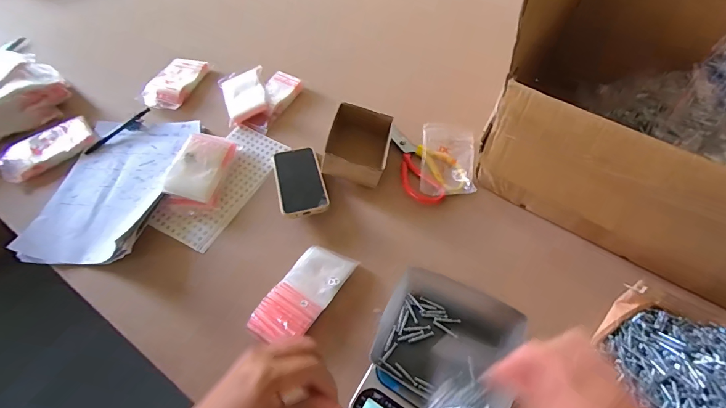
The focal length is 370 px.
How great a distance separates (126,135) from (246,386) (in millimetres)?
627

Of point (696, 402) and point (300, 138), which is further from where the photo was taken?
point (300, 138)

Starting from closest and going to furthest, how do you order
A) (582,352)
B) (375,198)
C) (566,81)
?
(582,352)
(375,198)
(566,81)

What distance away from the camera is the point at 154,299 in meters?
0.581

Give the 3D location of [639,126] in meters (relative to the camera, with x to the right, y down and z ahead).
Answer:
(0.440, -0.123, 0.596)

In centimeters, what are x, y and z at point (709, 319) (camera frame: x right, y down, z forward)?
(47.4, 15.8, 51.2)

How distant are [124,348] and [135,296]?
0.694m

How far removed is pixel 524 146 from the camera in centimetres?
52.1

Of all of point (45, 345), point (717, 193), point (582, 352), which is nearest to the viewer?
point (582, 352)

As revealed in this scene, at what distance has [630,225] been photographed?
0.504 meters

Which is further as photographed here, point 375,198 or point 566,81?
point 566,81

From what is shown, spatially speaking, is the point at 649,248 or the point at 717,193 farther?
the point at 649,248

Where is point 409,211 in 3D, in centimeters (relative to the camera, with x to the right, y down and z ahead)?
(7.9, 1.2, 63.3)

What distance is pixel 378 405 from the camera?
0.452 metres

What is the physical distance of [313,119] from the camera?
32.99 inches

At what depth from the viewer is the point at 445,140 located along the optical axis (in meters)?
0.690

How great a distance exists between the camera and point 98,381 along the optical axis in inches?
43.51

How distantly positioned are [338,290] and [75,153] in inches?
21.88

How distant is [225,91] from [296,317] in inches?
19.63

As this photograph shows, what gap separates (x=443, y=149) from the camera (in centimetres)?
67.8

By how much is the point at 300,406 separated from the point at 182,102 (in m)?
0.661

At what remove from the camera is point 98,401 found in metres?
1.112

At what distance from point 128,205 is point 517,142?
630 millimetres
